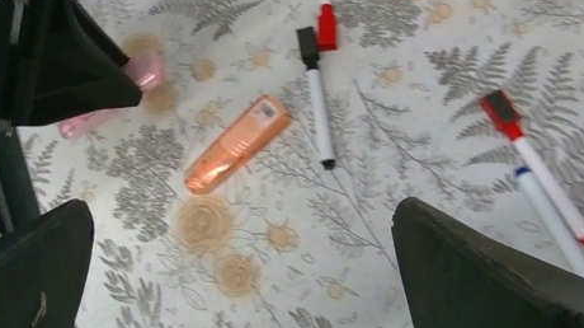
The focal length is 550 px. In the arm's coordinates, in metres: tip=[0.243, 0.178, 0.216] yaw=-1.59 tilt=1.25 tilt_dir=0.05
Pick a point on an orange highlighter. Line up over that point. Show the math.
Orange highlighter: at (264, 121)
Where the gripper would land: (322, 292)
Offset right in the picture ≈ -0.031 m
Offset up in the picture ≈ 0.112 m
Picture right, in the arm's axes = (cos(yaw), sin(yaw)) = (cos(-1.59), sin(-1.59)) = (-0.019, -1.000)
Picture up, in the arm's axes = (-sin(yaw), cos(yaw)) = (1.000, -0.019)
Move = offset right · picture right + offset up · picture up = -0.031 · (-0.019, -1.000) + 0.112 · (1.000, -0.019) = (0.113, 0.029) m
New position = tip + move = (0.243, 0.178) + (0.113, 0.029) = (0.356, 0.207) m
Length of the move = √(0.113² + 0.029²) = 0.117 m
Already lined up (within 0.02 m)? 0.117 ≥ 0.02, so no
